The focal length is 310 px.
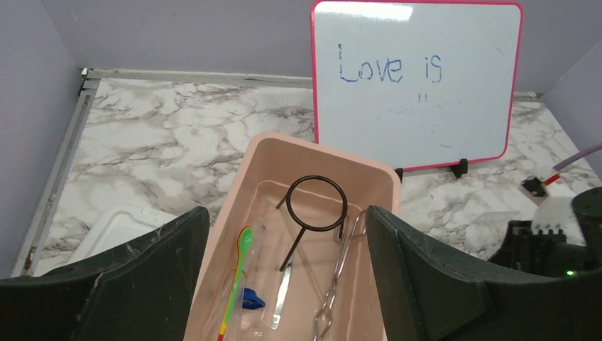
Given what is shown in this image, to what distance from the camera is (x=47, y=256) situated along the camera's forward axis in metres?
0.427

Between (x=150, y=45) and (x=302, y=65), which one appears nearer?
(x=150, y=45)

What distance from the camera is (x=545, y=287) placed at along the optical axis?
0.045 m

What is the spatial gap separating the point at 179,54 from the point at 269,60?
18.8 centimetres

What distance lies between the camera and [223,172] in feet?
1.801

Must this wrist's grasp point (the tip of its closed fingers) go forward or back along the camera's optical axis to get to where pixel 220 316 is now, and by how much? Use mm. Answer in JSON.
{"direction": "forward", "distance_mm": 209}

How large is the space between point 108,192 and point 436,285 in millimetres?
544

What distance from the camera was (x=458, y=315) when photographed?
0.213 ft

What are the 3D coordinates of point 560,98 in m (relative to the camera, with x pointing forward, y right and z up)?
(0.839, 0.708, 0.209)

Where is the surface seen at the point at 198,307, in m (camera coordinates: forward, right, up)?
(0.314, -0.109, -0.138)

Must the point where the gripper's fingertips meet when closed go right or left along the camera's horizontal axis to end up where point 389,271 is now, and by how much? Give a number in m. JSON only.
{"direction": "right", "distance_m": 0.038}

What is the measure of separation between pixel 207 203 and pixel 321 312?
24.9 cm

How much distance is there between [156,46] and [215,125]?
0.687 ft

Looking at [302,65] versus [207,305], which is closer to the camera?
[207,305]

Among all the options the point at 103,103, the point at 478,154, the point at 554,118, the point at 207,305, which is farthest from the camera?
the point at 554,118

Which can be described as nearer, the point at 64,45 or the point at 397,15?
the point at 397,15

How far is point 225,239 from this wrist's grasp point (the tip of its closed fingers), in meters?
0.236

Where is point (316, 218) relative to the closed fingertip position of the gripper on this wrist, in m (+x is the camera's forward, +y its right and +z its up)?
(0.378, 0.030, -0.057)

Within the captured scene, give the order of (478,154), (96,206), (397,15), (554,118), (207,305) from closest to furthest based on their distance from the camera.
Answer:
(207,305), (96,206), (397,15), (478,154), (554,118)

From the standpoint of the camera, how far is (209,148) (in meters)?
0.570

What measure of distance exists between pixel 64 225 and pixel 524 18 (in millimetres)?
964

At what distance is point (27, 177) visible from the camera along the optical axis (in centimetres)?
47.7

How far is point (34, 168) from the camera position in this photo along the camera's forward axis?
0.492 meters

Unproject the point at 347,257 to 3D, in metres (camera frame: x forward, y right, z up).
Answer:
(0.488, 0.069, -0.132)

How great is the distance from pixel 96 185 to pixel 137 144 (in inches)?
3.81

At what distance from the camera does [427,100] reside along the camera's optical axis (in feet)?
1.866

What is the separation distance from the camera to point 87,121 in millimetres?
557
